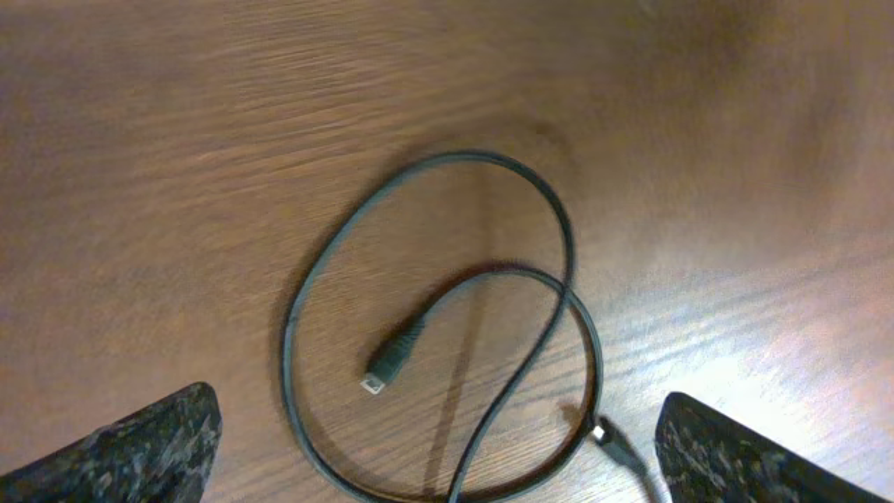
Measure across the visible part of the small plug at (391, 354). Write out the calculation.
True span: about 4.6 cm
Edges: (368, 392), (414, 318)
Span in pixels = sqrt((414 - 368)^2 + (392 - 318)^2) = 87 px
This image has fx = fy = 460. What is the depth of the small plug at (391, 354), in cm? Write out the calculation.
Distance = focal length * true span / span in pixels = 460 * 4.6 / 87 = 24.3 cm
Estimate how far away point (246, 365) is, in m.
0.230
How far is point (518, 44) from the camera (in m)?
0.270
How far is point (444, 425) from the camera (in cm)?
25.8
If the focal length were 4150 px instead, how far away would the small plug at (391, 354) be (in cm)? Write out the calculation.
Distance = focal length * true span / span in pixels = 4150 * 4.6 / 87 = 219.4 cm
